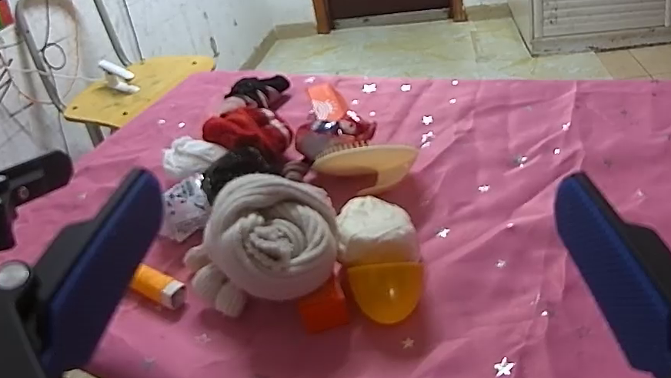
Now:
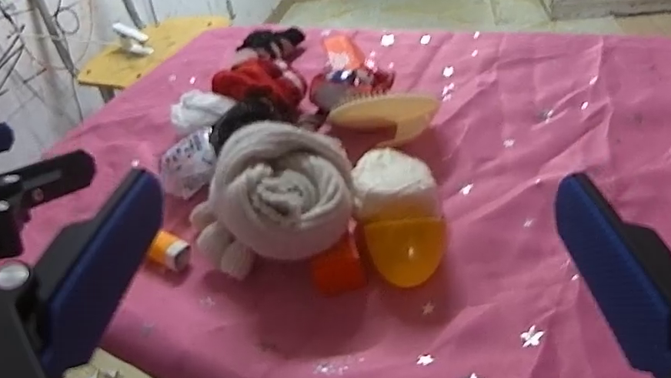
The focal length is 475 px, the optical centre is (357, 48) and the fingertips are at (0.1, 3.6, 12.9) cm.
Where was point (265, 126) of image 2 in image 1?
[256, 178]
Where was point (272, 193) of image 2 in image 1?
[264, 240]
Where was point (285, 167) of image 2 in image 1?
[275, 216]
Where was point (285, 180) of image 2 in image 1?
[276, 228]
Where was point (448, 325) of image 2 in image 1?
[426, 357]
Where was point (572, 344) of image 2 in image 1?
[542, 374]
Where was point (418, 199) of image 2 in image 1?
[397, 244]
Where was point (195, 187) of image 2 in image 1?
[188, 231]
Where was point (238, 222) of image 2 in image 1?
[232, 266]
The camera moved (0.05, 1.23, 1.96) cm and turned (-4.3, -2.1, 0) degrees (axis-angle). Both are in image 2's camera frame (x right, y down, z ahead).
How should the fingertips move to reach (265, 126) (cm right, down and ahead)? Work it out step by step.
Match in image 1: (256, 178)
Lens distortion: too large to triangulate
Estimated depth ~ 22.7 cm
Right of the camera = (x - centre x) * depth / focal length = (265 - 357) * 22.7 / 475 = -4.4 cm
Down from the camera = (y - centre y) * depth / focal length = (126 - 48) * 22.7 / 475 = 3.7 cm
Offset = (right, down, depth) - fingertips = (-4.4, 3.7, 22.7) - (0.1, 3.6, 12.9) = (-4.5, 0.1, 9.8) cm
If I closed now, would that point be between the fingertips? no
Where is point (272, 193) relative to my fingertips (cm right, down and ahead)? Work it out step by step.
Match in image 1: (264, 240)
Lens distortion: too large to triangulate
Estimated depth ~ 19.5 cm
Right of the camera ~ -3.7 cm
Down from the camera ~ 6.2 cm
Offset = (right, down, depth) - fingertips = (-3.7, 6.2, 19.5) - (0.1, 3.6, 12.9) = (-3.8, 2.6, 6.6) cm
If I closed now, would that point be between the fingertips? no
